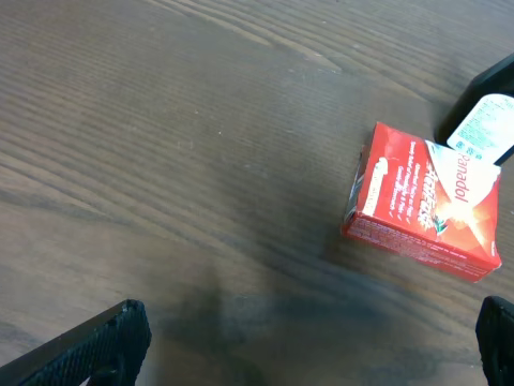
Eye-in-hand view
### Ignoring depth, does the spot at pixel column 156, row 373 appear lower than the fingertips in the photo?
Yes.

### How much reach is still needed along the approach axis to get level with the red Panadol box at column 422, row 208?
The red Panadol box at column 422, row 208: 0.101 meters.

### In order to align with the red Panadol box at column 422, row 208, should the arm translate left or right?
For the red Panadol box at column 422, row 208, it's right.

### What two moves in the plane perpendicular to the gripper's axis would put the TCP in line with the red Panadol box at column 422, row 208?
You'd move 0.067 meters right and 0.021 meters down.

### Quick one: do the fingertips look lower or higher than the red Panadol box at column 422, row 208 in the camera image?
In the camera image, the fingertips appear lower than the red Panadol box at column 422, row 208.

